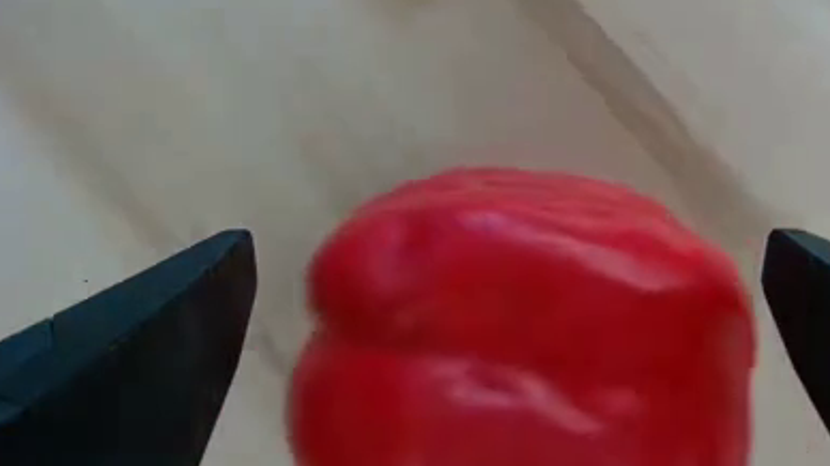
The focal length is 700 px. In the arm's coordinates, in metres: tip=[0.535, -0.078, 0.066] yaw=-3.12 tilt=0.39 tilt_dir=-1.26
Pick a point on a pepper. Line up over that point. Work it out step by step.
Pepper: pixel (516, 358)
Spot straight below the gripper: (529, 255)
Offset right in the picture ≈ -0.002 m
Offset up in the picture ≈ -0.019 m
Picture right, in the arm's axes = (cos(yaw), sin(yaw)) = (cos(-3.12), sin(-3.12)) = (-1.000, -0.022)
Picture up, in the arm's axes = (-sin(yaw), cos(yaw)) = (0.022, -1.000)
Move = offset right · picture right + offset up · picture up = -0.002 · (-1.000, -0.022) + (-0.019) · (0.022, -1.000) = (0.002, 0.019) m
Target = tip + move = (0.535, -0.078) + (0.002, 0.019) = (0.537, -0.059) m
Distance to move = √(0.002² + 0.019²) = 0.019 m
Lined up before moving (within 0.02 m)? 0.019 < 0.02, so yes
